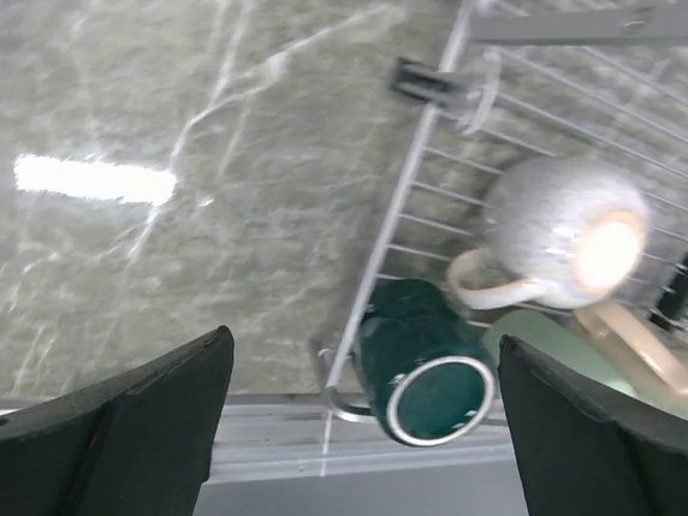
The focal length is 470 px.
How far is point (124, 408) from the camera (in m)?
0.09
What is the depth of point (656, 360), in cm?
32.8
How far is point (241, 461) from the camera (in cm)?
43.2
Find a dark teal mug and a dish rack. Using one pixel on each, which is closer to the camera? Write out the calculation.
Dark teal mug: pixel (423, 365), depth ≈ 27.3 cm
Dish rack: pixel (677, 116), depth ≈ 40.6 cm
Comparison: 27.3 < 40.6
Closer: dark teal mug
